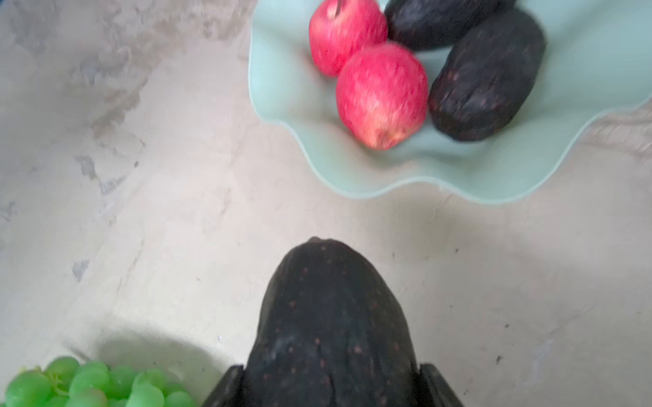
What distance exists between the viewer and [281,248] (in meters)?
0.224

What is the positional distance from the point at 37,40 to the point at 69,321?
353 millimetres

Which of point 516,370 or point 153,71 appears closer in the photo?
point 516,370

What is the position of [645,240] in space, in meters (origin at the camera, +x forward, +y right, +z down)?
(0.170, 0.176, 0.019)

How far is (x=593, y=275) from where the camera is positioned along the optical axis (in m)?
0.171

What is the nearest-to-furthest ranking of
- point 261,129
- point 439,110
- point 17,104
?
point 439,110
point 261,129
point 17,104

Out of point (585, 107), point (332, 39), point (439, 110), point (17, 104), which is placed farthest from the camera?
point (17, 104)

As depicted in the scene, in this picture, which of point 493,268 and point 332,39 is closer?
point 493,268

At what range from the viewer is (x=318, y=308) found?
82 mm

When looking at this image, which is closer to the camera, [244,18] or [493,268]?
[493,268]

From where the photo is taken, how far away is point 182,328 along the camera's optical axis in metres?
0.223

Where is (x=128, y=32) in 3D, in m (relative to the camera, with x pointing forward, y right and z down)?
(0.355, -0.219, -0.177)

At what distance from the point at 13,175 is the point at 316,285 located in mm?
398

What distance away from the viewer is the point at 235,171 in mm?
256

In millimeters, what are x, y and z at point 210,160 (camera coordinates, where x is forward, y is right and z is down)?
(266, -96, -33)

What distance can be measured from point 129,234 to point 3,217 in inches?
6.21

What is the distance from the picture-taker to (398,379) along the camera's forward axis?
0.262ft

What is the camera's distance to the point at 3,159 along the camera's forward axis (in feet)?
1.108

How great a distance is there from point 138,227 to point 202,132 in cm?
9.2

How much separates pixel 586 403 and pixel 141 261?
29.8 cm

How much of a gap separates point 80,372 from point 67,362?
36 mm

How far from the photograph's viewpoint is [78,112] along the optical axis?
33.1 cm

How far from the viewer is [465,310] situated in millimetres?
182
